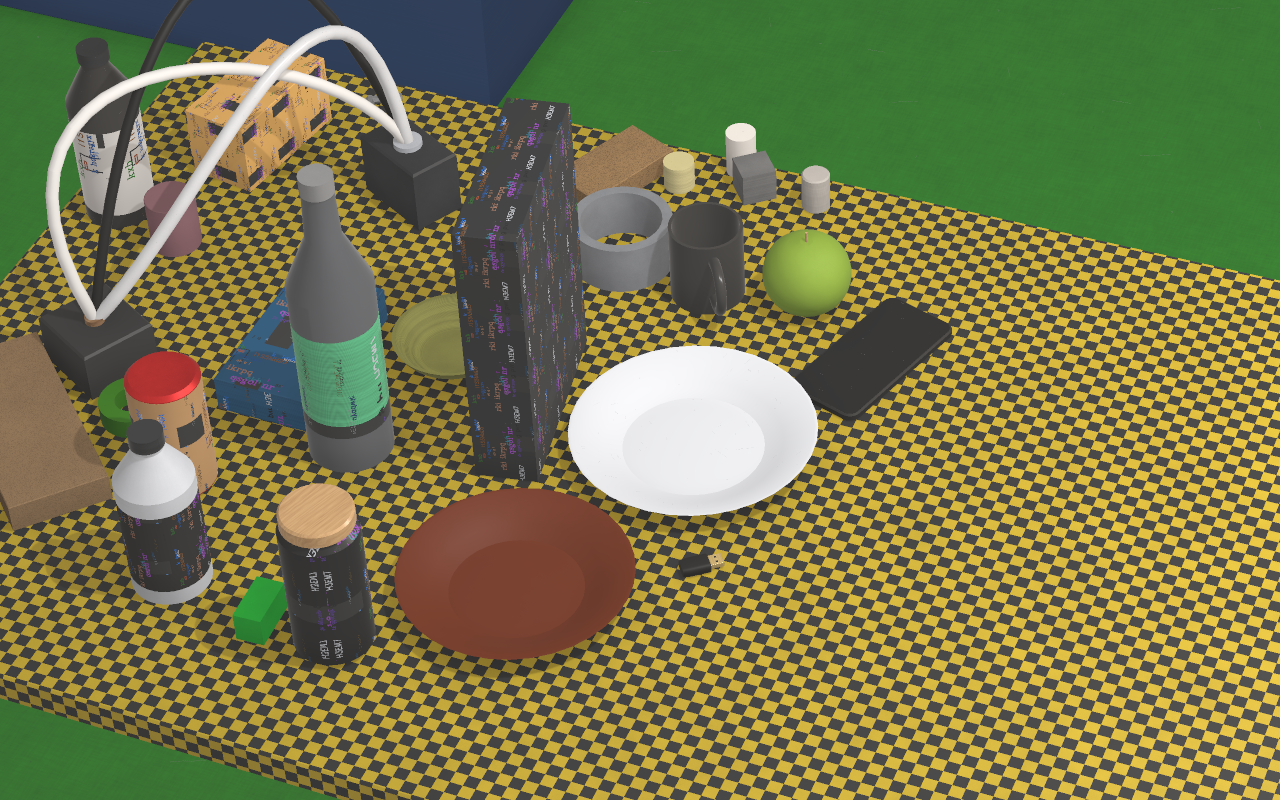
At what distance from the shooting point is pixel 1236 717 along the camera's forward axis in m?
2.69

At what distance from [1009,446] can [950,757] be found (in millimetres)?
365

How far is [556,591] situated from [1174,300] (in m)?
0.66

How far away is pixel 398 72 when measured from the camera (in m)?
4.65

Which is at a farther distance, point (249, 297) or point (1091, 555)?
point (249, 297)

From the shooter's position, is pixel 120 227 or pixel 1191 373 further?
pixel 120 227

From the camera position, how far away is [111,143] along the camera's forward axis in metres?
3.15

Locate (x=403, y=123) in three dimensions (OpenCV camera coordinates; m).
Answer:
(-0.221, -0.259, 3.158)

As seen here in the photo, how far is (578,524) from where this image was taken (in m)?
2.87

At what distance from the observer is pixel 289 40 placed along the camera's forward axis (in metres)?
4.70

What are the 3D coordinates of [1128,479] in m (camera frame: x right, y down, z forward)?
(0.419, 0.068, 2.898)

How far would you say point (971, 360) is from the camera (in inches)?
118.91

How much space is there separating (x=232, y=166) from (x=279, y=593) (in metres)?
0.58

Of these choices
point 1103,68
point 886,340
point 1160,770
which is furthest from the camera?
point 1103,68

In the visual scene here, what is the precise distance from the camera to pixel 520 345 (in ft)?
9.26

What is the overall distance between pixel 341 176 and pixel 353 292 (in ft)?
1.48

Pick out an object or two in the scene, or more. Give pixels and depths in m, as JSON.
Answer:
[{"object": "cylinder", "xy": [679, 172], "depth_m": 3.196}, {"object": "box", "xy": [520, 288], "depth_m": 2.779}]

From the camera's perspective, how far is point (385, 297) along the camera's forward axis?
312.0 centimetres
